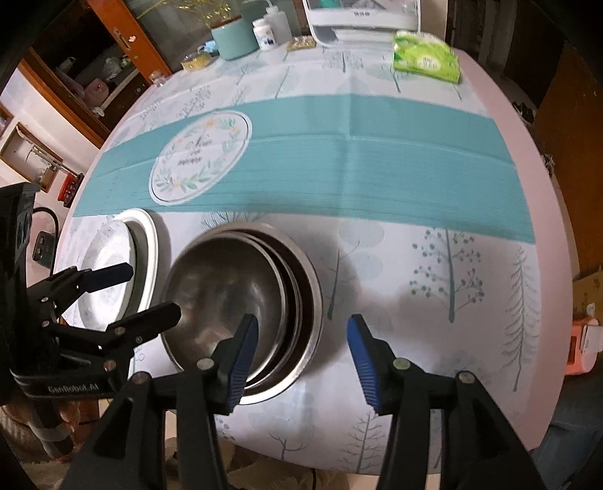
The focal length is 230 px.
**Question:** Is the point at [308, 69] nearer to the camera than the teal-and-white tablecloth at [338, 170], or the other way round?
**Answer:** the teal-and-white tablecloth at [338, 170]

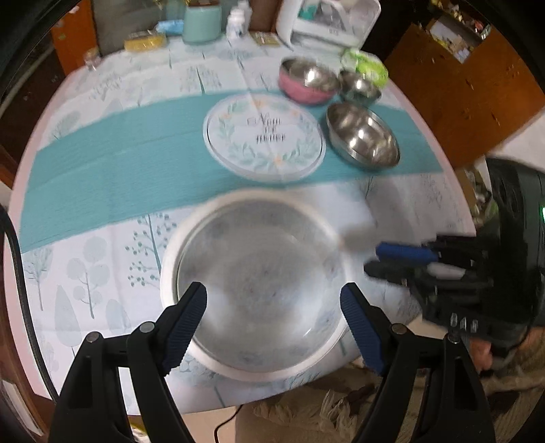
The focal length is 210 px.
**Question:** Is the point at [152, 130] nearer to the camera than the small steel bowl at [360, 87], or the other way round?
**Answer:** the point at [152, 130]

